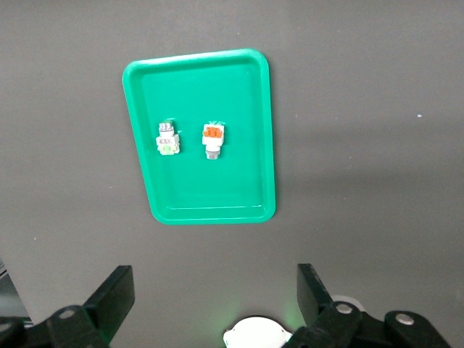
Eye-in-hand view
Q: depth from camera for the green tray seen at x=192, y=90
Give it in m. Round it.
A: About 0.53 meters
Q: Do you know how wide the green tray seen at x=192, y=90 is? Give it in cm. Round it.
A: About 26 centimeters
